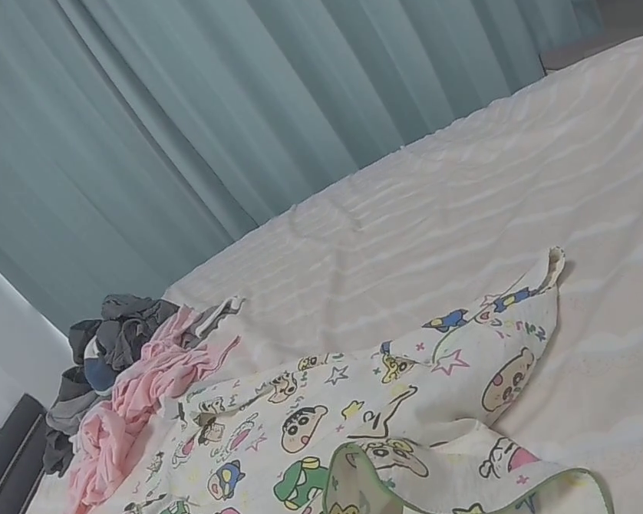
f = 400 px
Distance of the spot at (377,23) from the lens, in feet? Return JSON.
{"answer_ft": 4.3}

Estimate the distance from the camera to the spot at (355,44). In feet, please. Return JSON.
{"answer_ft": 4.4}

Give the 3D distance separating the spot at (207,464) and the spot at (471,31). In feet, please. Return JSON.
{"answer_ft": 4.7}

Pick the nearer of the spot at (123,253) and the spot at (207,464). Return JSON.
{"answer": "spot at (207,464)"}

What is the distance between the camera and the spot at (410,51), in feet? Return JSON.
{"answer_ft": 4.3}

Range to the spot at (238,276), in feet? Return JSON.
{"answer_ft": 3.5}

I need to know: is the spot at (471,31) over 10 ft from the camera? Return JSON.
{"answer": false}

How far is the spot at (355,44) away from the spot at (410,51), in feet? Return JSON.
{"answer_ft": 0.6}

